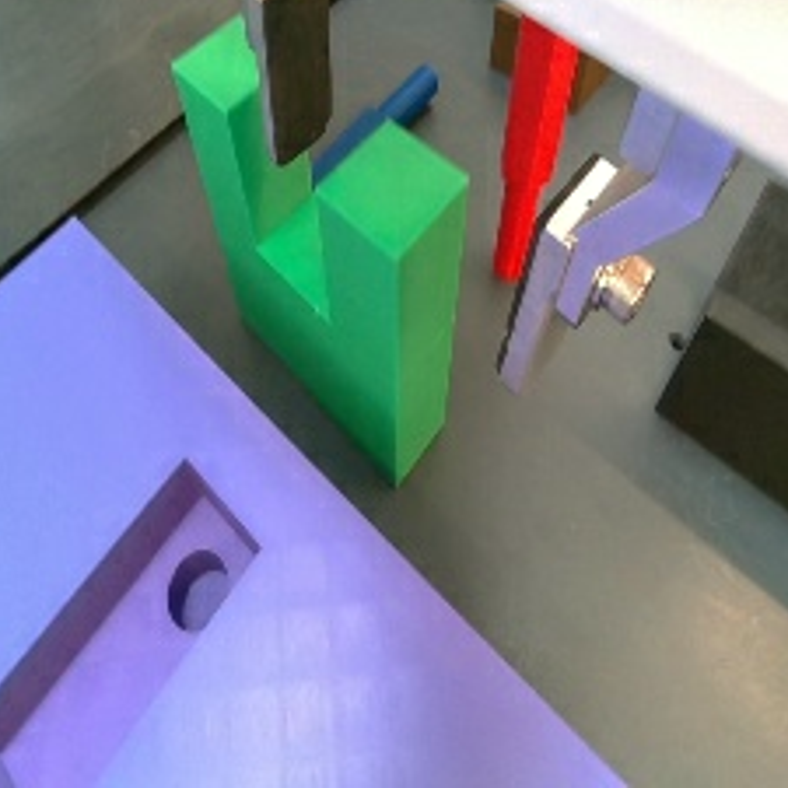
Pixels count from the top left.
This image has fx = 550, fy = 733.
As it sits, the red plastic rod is 9.5 centimeters tall.
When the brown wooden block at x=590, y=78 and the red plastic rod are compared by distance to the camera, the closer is the red plastic rod.
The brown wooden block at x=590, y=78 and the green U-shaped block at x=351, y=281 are 21.8 centimeters apart.
